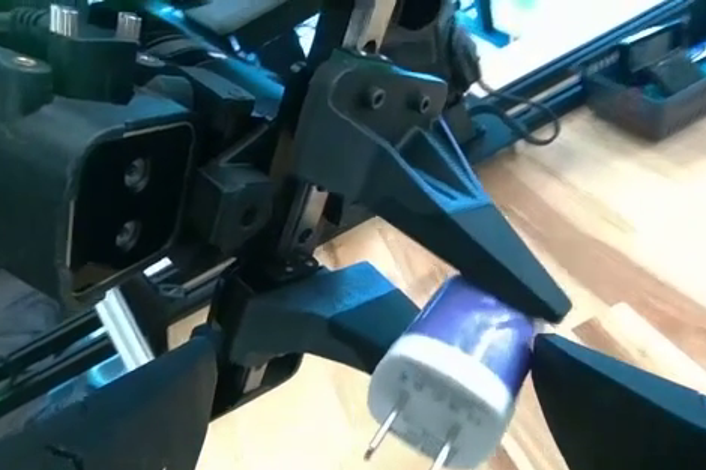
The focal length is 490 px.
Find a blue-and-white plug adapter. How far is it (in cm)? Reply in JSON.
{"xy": [449, 376], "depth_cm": 10.0}
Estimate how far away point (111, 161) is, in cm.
10.7
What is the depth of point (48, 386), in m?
0.508
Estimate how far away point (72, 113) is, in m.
0.101
